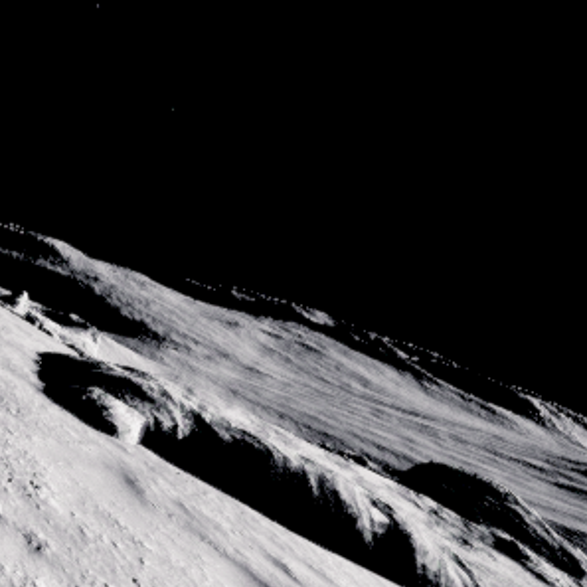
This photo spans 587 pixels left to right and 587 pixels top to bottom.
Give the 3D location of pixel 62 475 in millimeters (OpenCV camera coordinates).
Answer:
(-2032, 1590, 5269)

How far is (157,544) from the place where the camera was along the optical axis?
5185 millimetres

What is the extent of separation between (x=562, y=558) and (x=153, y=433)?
18.1 metres

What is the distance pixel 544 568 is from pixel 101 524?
18.5m

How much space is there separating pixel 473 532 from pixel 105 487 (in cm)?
1677

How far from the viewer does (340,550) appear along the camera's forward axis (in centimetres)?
1034

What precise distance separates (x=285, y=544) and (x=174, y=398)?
289 centimetres

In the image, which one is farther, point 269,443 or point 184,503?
point 269,443

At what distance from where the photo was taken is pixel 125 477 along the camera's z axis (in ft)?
21.6

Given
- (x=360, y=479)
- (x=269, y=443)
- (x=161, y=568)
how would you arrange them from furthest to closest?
(x=360, y=479)
(x=269, y=443)
(x=161, y=568)

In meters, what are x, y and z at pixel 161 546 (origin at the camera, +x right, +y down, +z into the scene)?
(-1.13, 2.09, 5.20)

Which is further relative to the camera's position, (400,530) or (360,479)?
(360,479)

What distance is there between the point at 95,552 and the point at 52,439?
7.25 ft

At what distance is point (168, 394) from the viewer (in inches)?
396

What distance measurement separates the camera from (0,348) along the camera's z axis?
9157 mm

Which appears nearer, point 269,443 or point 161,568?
point 161,568

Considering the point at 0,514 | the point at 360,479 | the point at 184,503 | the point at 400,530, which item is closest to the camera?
the point at 0,514

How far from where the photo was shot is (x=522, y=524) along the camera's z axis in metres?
23.2

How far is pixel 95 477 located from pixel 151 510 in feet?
2.04

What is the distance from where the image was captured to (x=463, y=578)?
12.7 m

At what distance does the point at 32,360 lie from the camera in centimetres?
1008

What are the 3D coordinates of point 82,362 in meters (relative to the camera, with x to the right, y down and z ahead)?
(-3.82, 1.25, 10.83)

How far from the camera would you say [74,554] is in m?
3.97
